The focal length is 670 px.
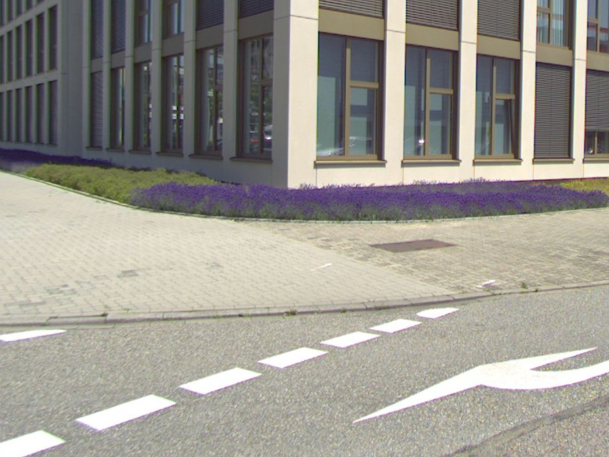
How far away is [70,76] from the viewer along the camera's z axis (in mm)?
32725

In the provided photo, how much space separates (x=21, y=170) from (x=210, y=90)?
6661 millimetres

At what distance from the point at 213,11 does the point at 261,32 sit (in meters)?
3.04

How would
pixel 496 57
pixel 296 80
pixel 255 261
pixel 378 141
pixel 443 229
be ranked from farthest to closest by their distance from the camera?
1. pixel 496 57
2. pixel 378 141
3. pixel 296 80
4. pixel 443 229
5. pixel 255 261

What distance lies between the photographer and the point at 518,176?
19.8 metres

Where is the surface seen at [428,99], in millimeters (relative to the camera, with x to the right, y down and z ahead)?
(3390, -3371, 17836)

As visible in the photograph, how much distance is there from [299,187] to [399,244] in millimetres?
5532

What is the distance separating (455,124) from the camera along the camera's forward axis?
60.5 ft

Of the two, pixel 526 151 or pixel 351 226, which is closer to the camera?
pixel 351 226

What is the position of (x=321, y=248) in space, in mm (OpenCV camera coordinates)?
(257, 265, 9696)

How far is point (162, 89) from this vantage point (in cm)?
2228

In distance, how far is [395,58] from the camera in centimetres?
1679

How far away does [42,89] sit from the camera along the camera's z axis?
3527 cm

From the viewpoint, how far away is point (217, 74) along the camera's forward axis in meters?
19.1

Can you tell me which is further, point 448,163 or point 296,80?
point 448,163

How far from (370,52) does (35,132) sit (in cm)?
2592

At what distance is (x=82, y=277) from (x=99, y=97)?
2146 centimetres

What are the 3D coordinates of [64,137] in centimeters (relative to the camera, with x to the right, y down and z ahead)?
(-1107, -418, 3295)

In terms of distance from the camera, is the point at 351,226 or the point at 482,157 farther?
the point at 482,157

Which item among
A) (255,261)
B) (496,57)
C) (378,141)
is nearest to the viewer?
(255,261)

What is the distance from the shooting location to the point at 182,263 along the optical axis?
8835 mm

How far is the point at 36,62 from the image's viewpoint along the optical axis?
37074 mm

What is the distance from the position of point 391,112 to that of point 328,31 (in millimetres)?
2608
